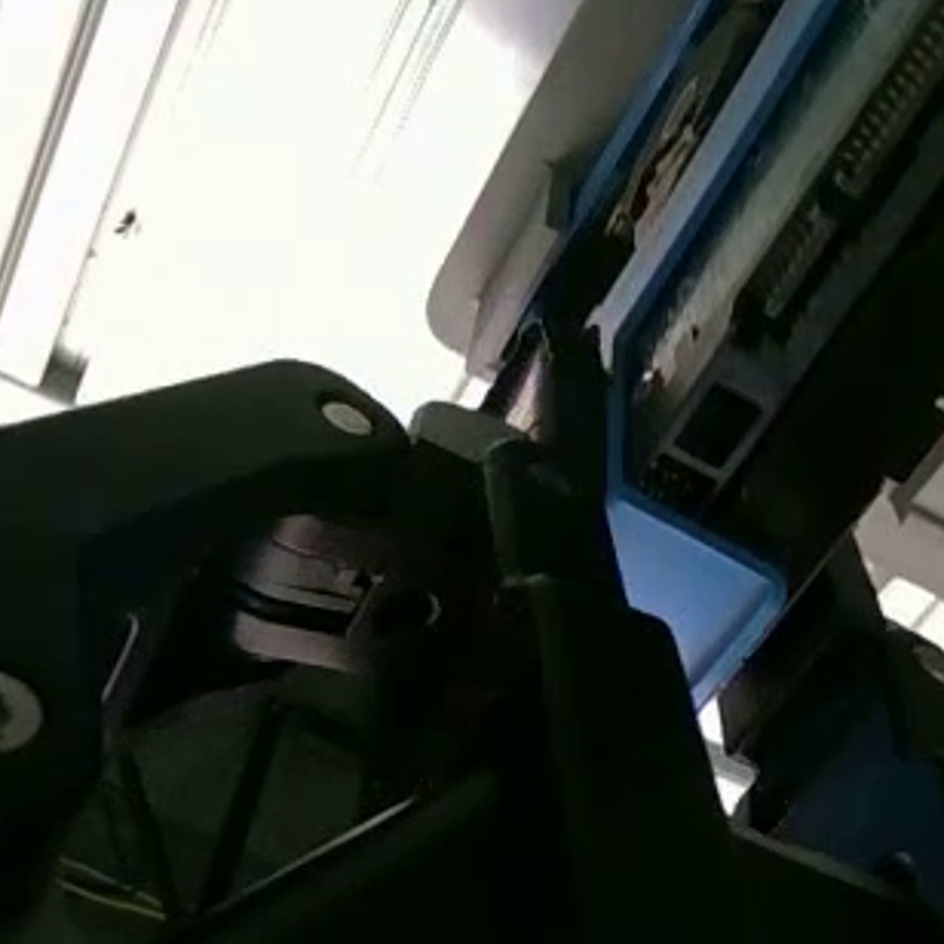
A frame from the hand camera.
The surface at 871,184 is 157 mm above the table.
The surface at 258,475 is 178 mm above the table.
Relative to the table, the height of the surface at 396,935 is 213 mm.
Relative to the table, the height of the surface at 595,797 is 204 mm.
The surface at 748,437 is 159 mm above the table.
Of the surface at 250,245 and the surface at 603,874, the surface at 250,245 is lower.
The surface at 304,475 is 175 mm above the table.
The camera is 261 mm above the table.
